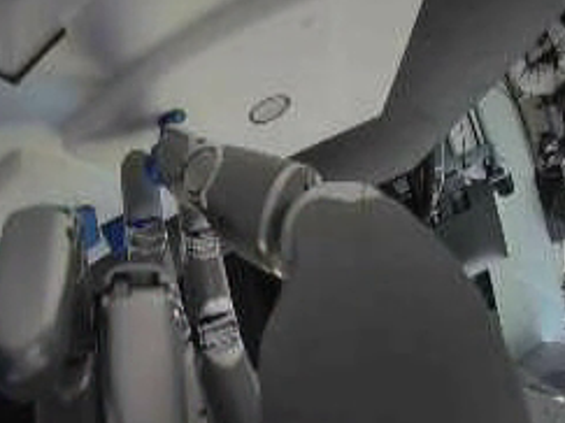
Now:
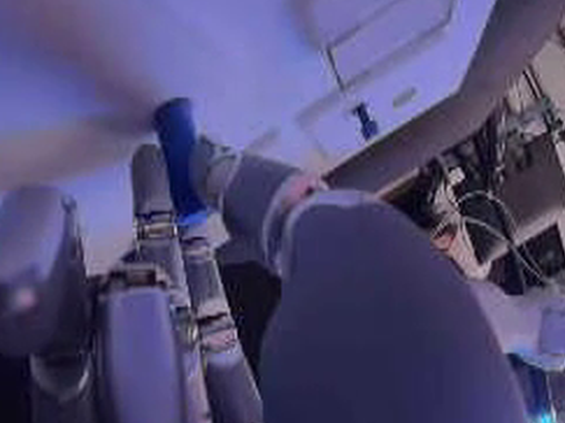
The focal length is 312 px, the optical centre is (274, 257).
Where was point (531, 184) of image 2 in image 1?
[467, 227]
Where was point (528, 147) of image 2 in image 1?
[467, 190]
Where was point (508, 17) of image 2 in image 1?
[464, 7]
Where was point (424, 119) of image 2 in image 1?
[335, 148]
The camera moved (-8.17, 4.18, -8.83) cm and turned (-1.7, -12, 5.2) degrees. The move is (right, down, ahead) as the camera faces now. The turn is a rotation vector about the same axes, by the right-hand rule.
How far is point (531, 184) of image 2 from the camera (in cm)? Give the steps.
Same point in image 1: (467, 227)
Lens distortion: too large to triangulate
Depth by eye ~ 127.3 cm
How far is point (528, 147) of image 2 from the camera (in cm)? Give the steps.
Same point in image 1: (467, 190)
Lens distortion: too large to triangulate
Depth by eye ~ 125.6 cm
